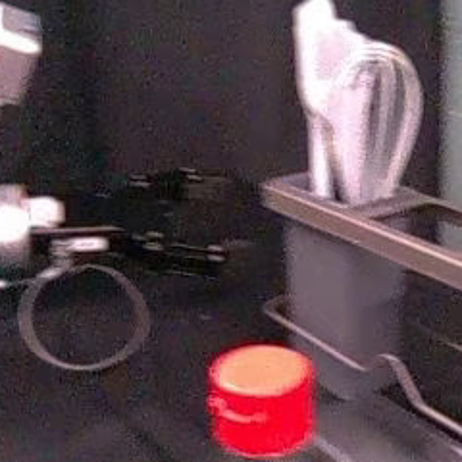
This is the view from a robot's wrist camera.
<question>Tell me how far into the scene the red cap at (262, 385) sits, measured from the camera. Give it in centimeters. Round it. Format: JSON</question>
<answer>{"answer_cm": 22}</answer>
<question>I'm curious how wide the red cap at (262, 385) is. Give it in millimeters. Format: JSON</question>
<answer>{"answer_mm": 31}</answer>
